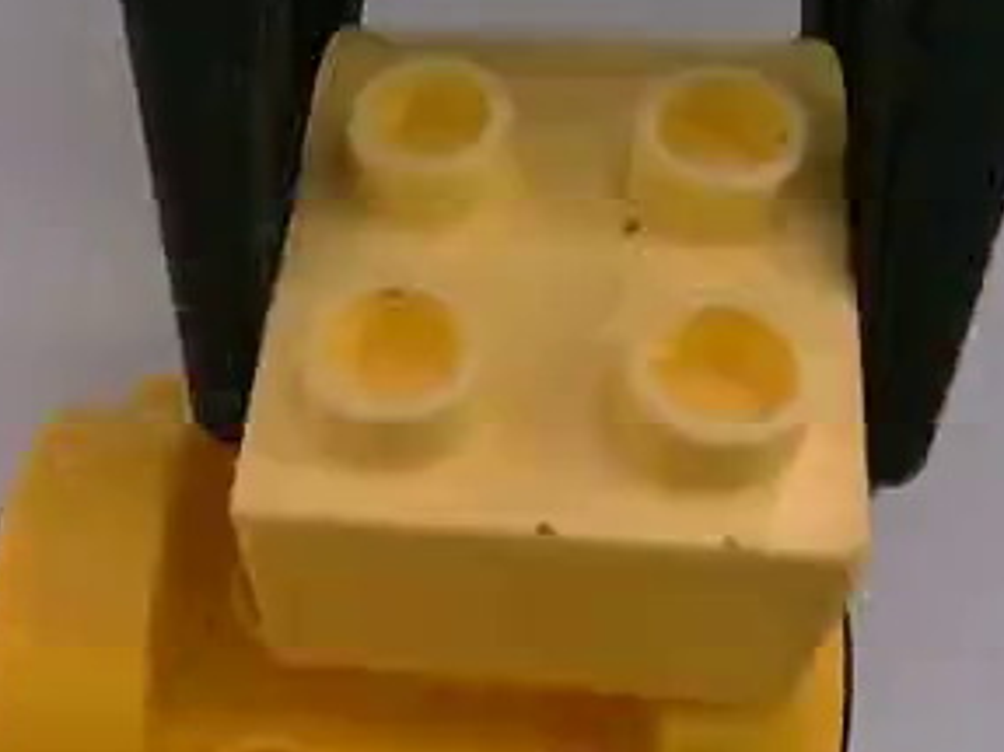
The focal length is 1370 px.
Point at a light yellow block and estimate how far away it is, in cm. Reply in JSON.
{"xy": [557, 438], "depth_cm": 7.1}
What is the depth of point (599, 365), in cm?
7.3
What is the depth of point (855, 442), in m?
0.07
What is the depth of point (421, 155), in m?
0.08
